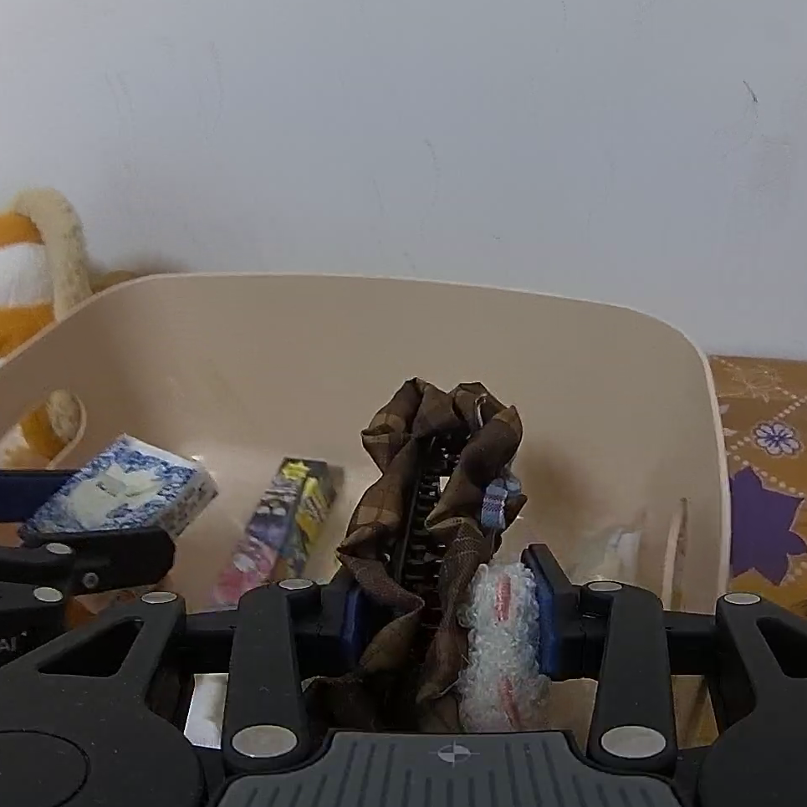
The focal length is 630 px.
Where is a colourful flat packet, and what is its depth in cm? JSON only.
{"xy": [282, 523], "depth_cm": 27.8}
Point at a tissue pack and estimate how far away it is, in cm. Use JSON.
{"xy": [127, 490], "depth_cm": 19.1}
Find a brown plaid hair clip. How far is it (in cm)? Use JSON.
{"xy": [436, 498], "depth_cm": 13.6}
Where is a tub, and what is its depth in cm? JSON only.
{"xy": [541, 365], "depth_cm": 25.5}
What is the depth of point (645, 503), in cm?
25.5
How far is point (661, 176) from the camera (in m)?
0.347
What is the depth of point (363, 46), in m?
0.324
